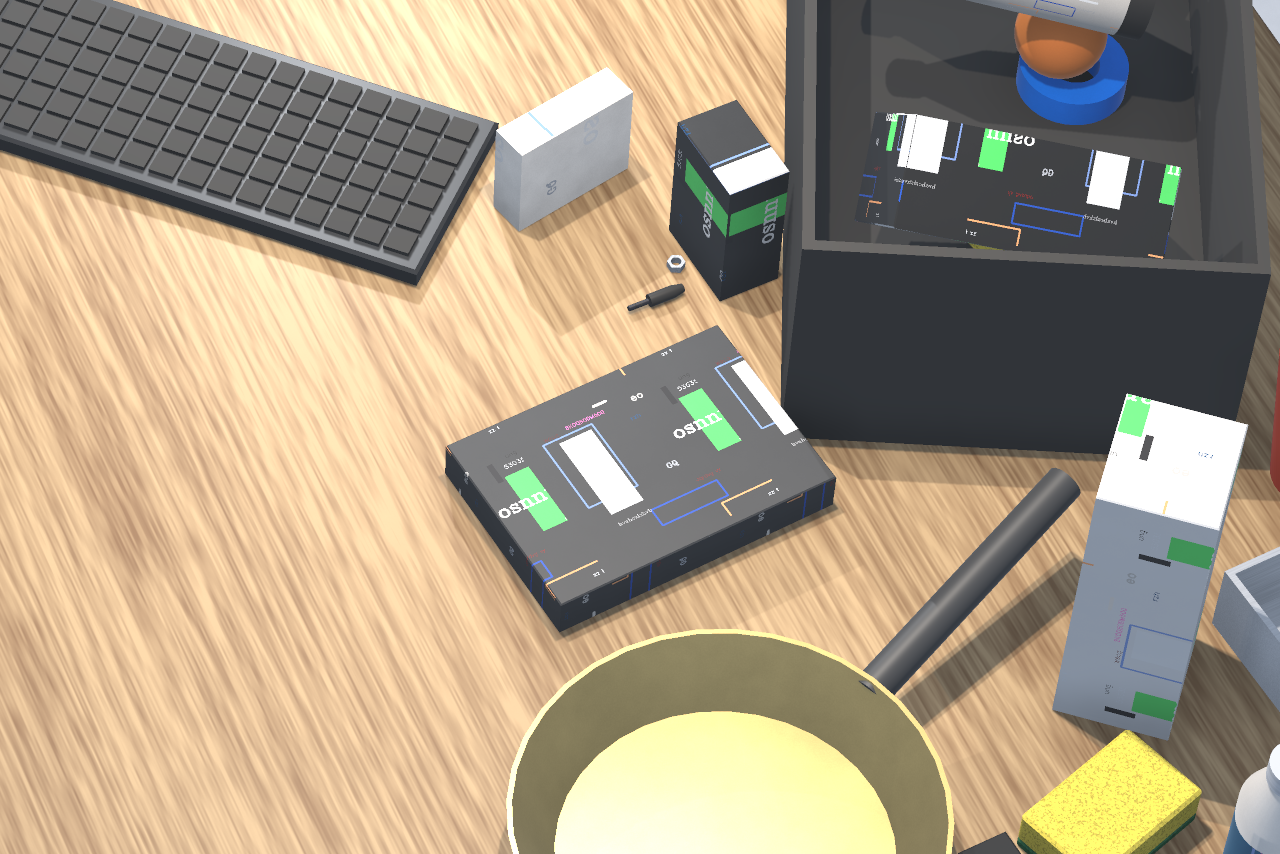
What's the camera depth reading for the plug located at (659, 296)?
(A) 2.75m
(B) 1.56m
(A)
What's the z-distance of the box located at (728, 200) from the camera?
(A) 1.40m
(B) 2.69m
(B)
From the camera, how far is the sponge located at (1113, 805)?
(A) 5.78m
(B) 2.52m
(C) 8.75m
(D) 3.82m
(B)
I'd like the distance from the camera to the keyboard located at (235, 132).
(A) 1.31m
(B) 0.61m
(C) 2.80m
(C)
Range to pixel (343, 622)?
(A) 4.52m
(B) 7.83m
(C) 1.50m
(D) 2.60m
(D)
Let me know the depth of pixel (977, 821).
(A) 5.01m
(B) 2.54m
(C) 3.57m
(B)
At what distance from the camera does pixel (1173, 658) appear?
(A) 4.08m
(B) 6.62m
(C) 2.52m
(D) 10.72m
(C)
